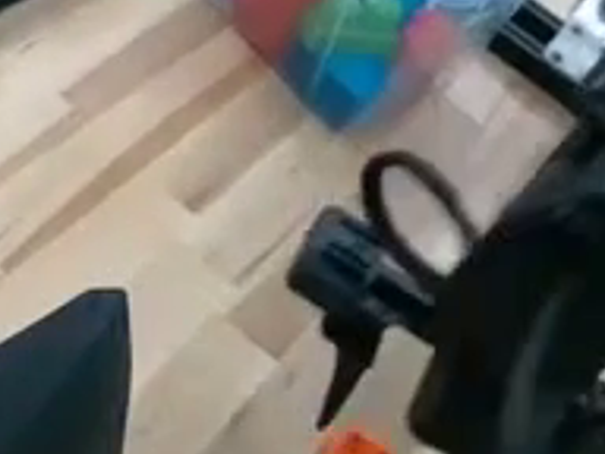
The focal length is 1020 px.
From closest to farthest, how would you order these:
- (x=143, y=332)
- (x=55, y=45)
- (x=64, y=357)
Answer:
(x=64, y=357) → (x=143, y=332) → (x=55, y=45)

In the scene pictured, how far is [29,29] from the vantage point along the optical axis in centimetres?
63.7

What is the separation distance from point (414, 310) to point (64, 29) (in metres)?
0.326

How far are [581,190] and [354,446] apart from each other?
228 millimetres

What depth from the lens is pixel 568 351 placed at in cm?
35.0

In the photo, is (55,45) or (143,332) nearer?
(143,332)

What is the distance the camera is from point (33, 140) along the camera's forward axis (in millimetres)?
585

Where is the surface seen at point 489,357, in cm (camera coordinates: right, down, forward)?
(6.6, 4.6, 36.6)

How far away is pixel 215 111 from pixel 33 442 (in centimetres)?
58.7

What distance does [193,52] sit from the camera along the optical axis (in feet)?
2.242

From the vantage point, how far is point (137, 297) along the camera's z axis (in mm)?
550

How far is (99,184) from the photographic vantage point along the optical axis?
1.923ft

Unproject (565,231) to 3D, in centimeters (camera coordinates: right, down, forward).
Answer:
(8.5, 0.1, 33.2)

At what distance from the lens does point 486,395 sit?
0.375m

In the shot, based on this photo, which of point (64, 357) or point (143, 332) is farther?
point (143, 332)

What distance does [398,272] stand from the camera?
0.456m

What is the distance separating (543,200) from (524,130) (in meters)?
0.441

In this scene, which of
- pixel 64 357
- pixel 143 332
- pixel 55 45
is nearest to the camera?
pixel 64 357

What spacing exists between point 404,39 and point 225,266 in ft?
0.594

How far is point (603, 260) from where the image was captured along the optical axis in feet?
1.090

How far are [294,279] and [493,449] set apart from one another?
11.3 cm

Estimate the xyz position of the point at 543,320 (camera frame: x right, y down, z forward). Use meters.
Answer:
(0.081, 0.031, 0.346)
